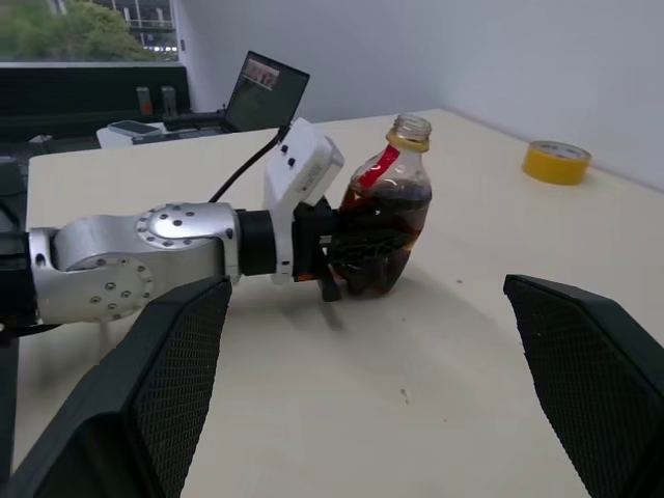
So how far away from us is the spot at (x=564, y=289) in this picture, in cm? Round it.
It's roughly 8 cm from the lens.
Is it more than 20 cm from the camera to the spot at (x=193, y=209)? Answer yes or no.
Yes.
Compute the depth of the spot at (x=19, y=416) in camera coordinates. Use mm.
That's 247 mm.
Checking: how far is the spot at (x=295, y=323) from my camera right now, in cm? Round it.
Around 33 cm.
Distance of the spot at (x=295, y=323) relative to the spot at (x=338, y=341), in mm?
38 mm or so.
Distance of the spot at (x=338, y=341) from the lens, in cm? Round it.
31 cm from the camera.
